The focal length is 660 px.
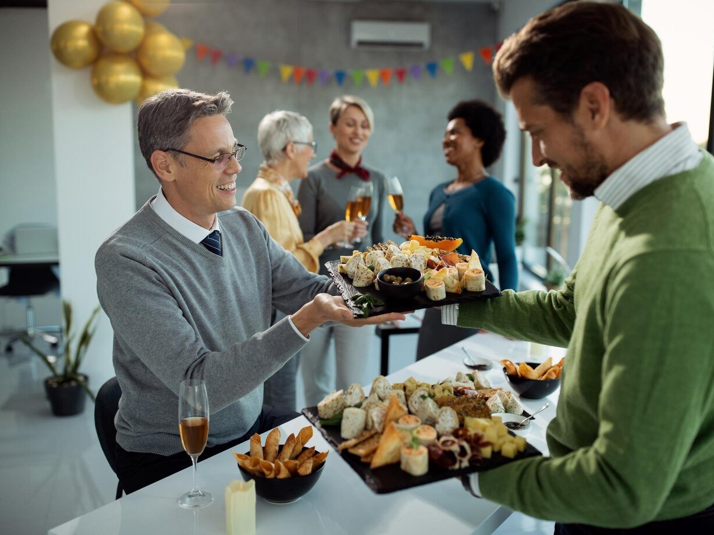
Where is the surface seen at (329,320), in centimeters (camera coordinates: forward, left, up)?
(169, 7, -14)

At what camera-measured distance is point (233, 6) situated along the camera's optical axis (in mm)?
6379

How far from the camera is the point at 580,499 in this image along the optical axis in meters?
1.09

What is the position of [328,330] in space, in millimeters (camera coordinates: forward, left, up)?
(3622, 158, -345)

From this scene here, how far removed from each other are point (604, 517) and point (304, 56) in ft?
20.2

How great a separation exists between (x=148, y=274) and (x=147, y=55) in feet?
9.66

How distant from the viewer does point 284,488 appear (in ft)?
4.72

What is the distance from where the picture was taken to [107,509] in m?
1.48

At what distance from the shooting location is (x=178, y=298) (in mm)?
1799

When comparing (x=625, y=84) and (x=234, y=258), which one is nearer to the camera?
(x=625, y=84)

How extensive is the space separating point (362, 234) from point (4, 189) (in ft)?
14.3

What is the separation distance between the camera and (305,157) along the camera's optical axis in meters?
3.47

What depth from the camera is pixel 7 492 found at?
3.15 metres

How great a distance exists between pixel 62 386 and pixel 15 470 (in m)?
0.73

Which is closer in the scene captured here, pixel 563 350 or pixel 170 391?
pixel 170 391

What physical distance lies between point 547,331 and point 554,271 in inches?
165

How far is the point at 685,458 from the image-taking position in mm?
1145

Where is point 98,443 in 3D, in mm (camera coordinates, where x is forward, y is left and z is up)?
(3700, 1466, -1000)

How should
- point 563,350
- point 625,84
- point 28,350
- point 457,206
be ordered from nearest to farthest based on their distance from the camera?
1. point 625,84
2. point 563,350
3. point 457,206
4. point 28,350

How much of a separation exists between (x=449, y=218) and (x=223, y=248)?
1.56 meters

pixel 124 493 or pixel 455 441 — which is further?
pixel 124 493

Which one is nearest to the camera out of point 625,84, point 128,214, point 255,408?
point 625,84

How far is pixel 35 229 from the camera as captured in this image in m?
5.31
